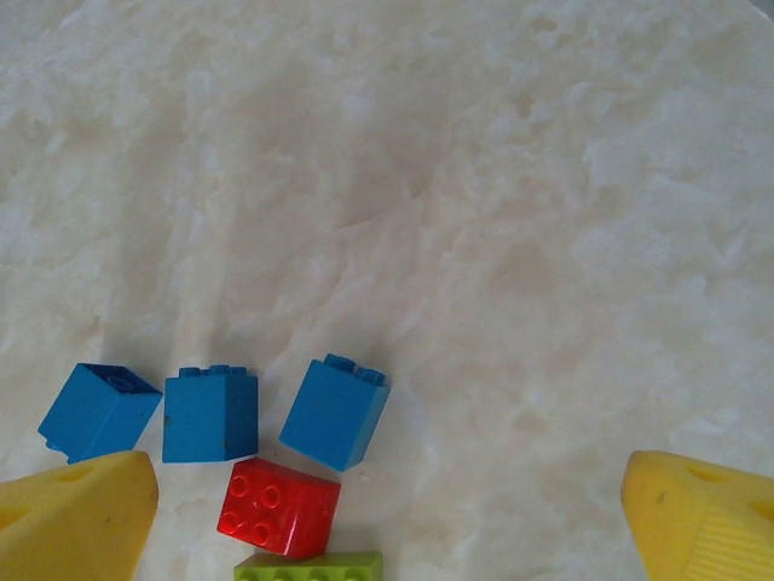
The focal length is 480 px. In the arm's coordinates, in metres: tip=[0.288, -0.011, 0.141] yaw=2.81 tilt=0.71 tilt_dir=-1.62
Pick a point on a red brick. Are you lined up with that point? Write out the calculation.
Red brick: pixel (278, 506)
Going straight down, the gripper lands at: (455, 434)
Gap right in the picture ~ -0.076 m
Gap up in the picture ~ -0.030 m
Picture right, in the arm's axes = (cos(yaw), sin(yaw)) = (cos(2.81), sin(2.81)) = (-0.946, 0.326)
Picture up, in the arm's axes = (-sin(yaw), cos(yaw)) = (-0.326, -0.946)
Move = gap right * picture right + gap up * picture up = -0.076 * (-0.946, 0.326) + (-0.030) * (-0.326, -0.946) = (0.082, 0.004) m
Goal = tip + move = (0.288, -0.011) + (0.082, 0.004) = (0.370, -0.007) m
Distance to move = sqrt(0.082**2 + 0.004**2) = 0.082 m
Lined up (within 0.02 m)? 0.082 >= 0.02, so no
